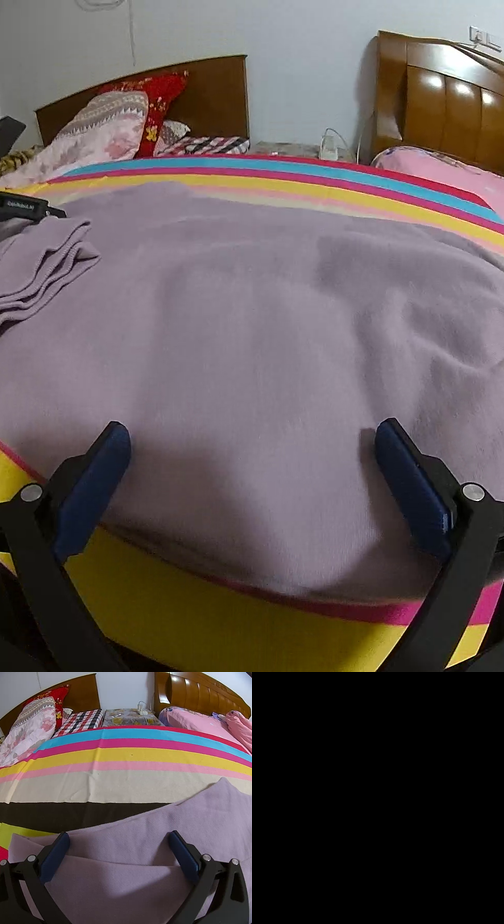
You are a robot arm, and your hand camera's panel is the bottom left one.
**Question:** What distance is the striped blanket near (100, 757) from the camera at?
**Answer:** 20.1 cm

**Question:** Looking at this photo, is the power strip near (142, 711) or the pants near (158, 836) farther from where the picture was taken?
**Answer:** The power strip

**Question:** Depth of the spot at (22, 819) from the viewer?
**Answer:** 12.9 cm

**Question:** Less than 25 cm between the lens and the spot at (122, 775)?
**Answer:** Yes

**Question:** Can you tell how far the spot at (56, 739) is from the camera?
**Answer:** 27.2 cm

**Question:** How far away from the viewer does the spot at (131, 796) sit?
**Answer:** 15.1 cm

